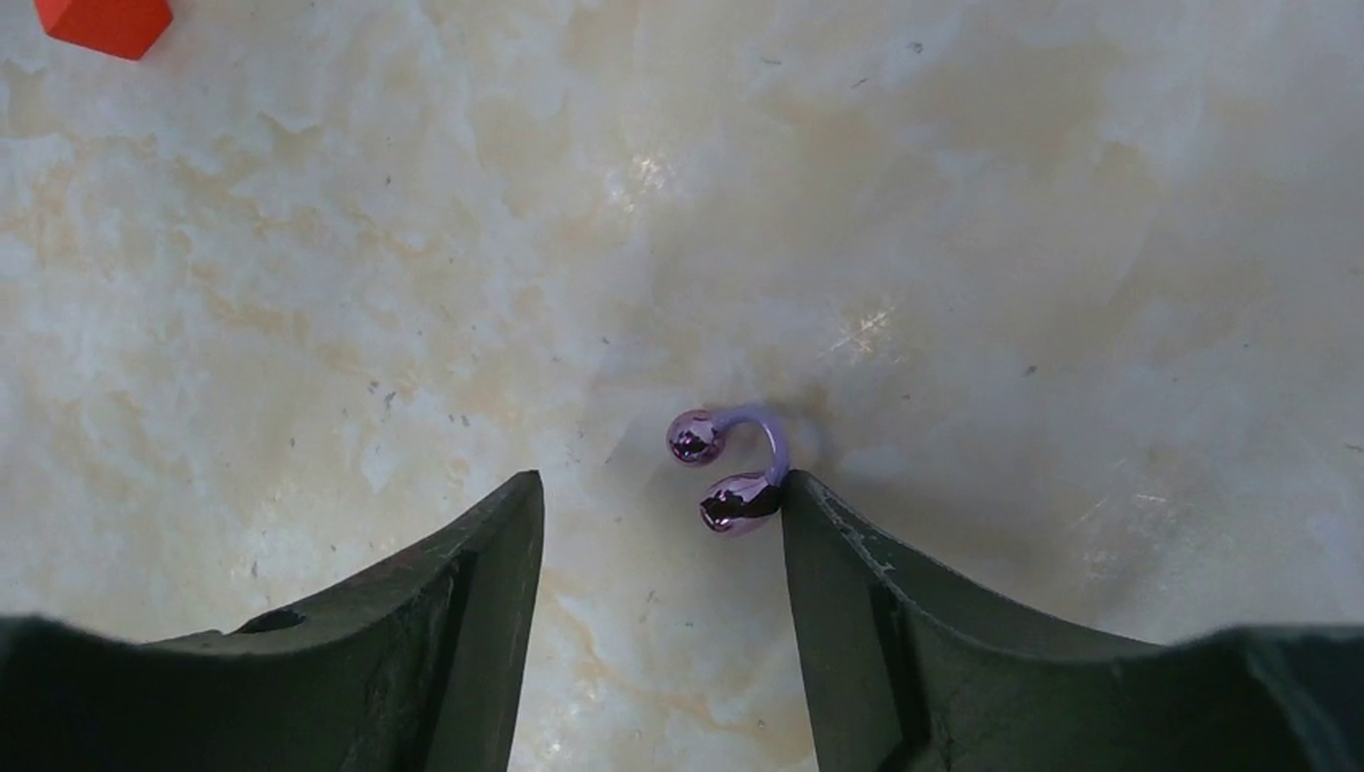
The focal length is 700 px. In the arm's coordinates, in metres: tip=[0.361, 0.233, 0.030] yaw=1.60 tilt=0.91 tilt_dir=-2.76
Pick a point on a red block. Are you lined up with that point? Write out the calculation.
Red block: at (111, 36)
Where the gripper would land if lowered straight down: (690, 476)
Error right in the picture ≈ -0.196 m
Error up in the picture ≈ 0.131 m
Picture right, in the arm's axes = (cos(yaw), sin(yaw)) = (cos(1.60), sin(1.60)) = (-0.029, 1.000)
Picture up, in the arm's axes = (-sin(yaw), cos(yaw)) = (-1.000, -0.029)
Move = error right × picture right + error up × picture up = -0.196 × (-0.029, 1.000) + 0.131 × (-1.000, -0.029) = (-0.125, -0.200) m
Target = tip + move = (0.361, 0.233) + (-0.125, -0.200) = (0.236, 0.033) m
Distance to move = √((-0.125)² + (-0.200)²) = 0.236 m
Lined up (within 0.02 m)? 0.236 ≥ 0.02, so no
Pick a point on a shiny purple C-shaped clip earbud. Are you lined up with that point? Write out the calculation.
Shiny purple C-shaped clip earbud: at (740, 502)
Where the gripper would land if lowered straight down: (690, 476)
Error right in the picture ≈ 0.015 m
Error up in the picture ≈ -0.004 m
Picture right, in the arm's axes = (cos(yaw), sin(yaw)) = (cos(1.60), sin(1.60)) = (-0.029, 1.000)
Picture up, in the arm's axes = (-sin(yaw), cos(yaw)) = (-1.000, -0.029)
Move = error right × picture right + error up × picture up = 0.015 × (-0.029, 1.000) + (-0.004) × (-1.000, -0.029) = (0.004, 0.015) m
Target = tip + move = (0.361, 0.233) + (0.004, 0.015) = (0.365, 0.248) m
Distance to move = √(0.004² + 0.015²) = 0.016 m
Lined up (within 0.02 m)? 0.016 < 0.02, so yes
